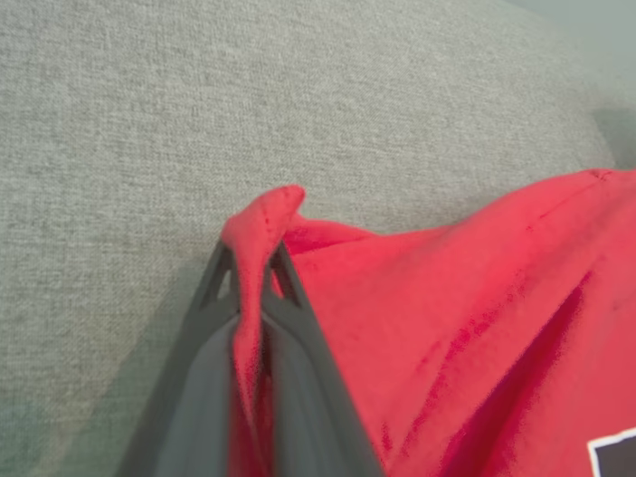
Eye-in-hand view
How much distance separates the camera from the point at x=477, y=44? That's 25.6 cm.
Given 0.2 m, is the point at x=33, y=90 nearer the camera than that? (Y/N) Y
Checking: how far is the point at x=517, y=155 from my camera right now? It's about 22.7 cm away.
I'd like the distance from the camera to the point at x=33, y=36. It's 11.3 cm away.
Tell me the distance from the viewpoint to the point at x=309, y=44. Maybe 17.0 cm.
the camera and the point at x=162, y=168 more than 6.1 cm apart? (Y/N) Y
